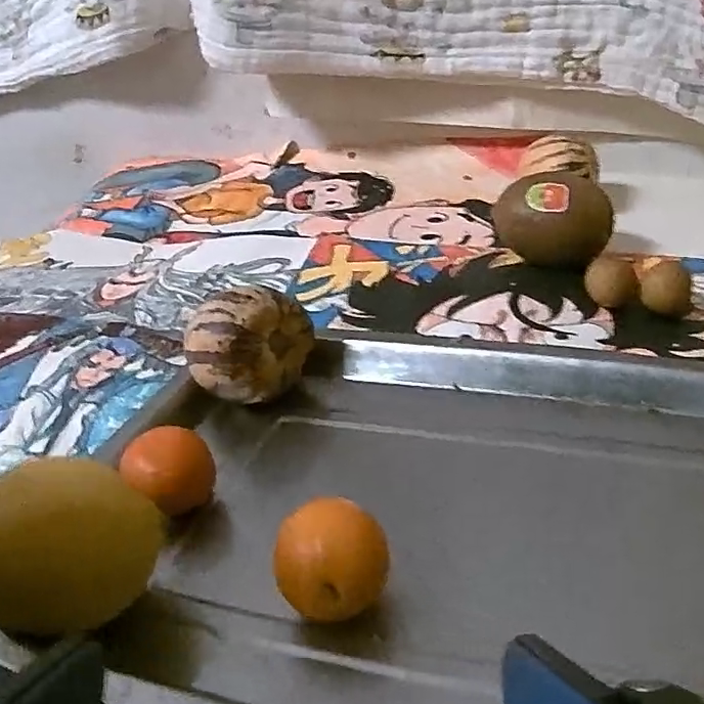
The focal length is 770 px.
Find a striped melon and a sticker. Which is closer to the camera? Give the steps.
Striped melon: at (248, 346), depth ≈ 29.9 cm
Sticker: at (547, 196), depth ≈ 36.3 cm
Compare the depths: 29.9 < 36.3
Answer: striped melon
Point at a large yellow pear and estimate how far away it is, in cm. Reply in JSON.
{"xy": [59, 543], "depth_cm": 20.5}
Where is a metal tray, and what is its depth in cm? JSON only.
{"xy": [703, 492], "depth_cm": 23.7}
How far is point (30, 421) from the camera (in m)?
0.344
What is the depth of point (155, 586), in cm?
24.8
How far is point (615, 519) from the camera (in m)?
0.237
